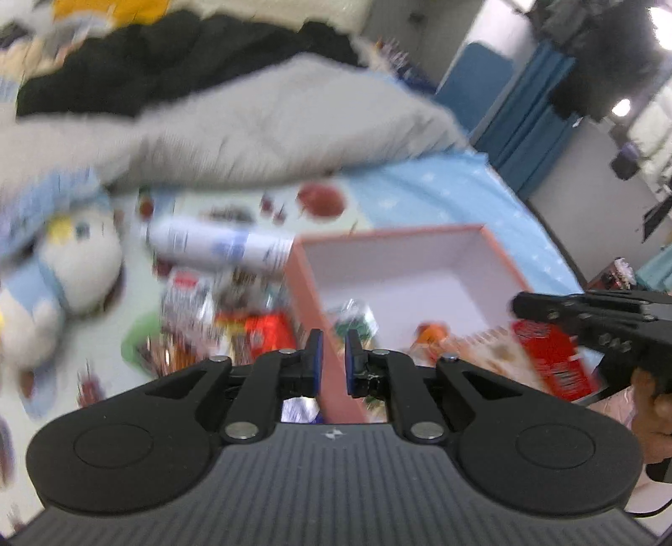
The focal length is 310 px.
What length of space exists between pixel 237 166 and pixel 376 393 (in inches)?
18.83

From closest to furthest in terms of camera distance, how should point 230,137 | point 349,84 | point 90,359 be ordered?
point 90,359
point 230,137
point 349,84

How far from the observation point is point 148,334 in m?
0.333

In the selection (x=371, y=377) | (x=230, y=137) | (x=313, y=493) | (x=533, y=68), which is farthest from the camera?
(x=533, y=68)

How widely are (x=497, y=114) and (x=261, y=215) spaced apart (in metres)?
2.313

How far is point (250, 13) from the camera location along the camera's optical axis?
1221 millimetres

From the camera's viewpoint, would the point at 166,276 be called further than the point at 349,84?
No

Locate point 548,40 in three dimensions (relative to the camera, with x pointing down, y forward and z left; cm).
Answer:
(-157.4, 138.9, -149.9)

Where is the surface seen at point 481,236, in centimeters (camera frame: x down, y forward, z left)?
(-4.6, 48.8, -24.5)

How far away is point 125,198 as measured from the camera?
0.437 meters

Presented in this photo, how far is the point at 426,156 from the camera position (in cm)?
81.1

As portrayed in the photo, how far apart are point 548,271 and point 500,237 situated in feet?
0.571

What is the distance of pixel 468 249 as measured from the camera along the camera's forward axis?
52.1 centimetres

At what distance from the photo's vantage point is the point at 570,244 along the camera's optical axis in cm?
186.3

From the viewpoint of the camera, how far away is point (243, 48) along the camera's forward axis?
581mm

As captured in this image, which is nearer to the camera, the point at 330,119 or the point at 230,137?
the point at 230,137

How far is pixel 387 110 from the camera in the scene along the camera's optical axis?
2.166 feet

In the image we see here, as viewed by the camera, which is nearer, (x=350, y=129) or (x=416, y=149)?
(x=350, y=129)

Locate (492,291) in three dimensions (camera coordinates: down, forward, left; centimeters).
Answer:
(4.6, 48.5, -26.6)

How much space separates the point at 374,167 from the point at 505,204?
1.449 ft

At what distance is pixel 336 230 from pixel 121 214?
1.206ft

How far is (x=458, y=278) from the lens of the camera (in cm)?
55.4

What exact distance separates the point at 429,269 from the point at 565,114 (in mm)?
1322
